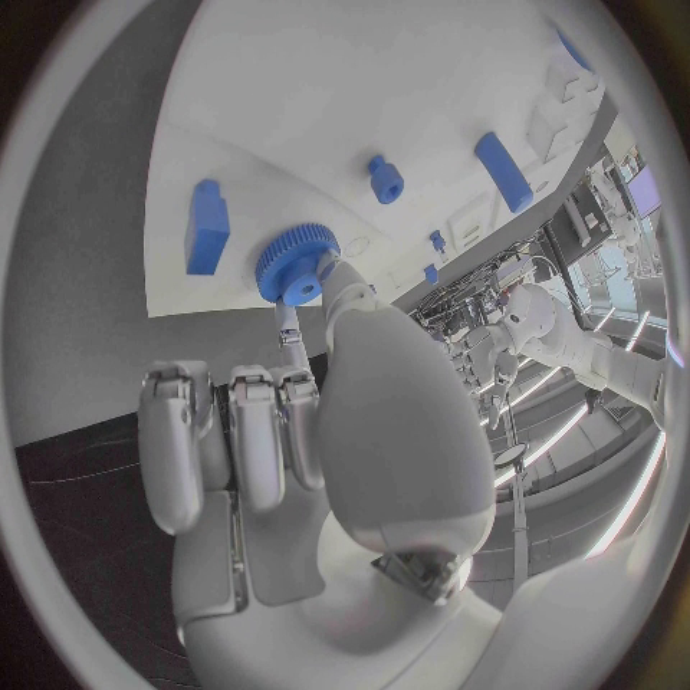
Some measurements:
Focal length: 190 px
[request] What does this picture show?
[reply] A grey and white robot hand holds a blue gear over a white surface with several other blue parts on it, with another robot arm in the background.
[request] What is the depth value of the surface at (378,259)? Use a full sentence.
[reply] The surface at (378,259) appears at a camera distance of 19.4 cm.
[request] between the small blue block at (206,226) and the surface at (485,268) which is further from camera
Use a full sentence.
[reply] Of the small blue block at (206,226) and the surface at (485,268), the more remote from the camera is the surface at (485,268).
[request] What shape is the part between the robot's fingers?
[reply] It is round, with teeth around its edge.
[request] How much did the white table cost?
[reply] I can't tell from the photo.
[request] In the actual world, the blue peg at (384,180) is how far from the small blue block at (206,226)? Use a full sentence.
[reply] The actual distance between the blue peg at (384,180) and the small blue block at (206,226) is close to 6.8 cm.
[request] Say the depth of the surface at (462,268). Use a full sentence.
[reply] From where the picture was taken, the surface at (462,268) is about 42.2 cm away.
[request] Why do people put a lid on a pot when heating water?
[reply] A lid keeps the heat in, so the water boils sooner.
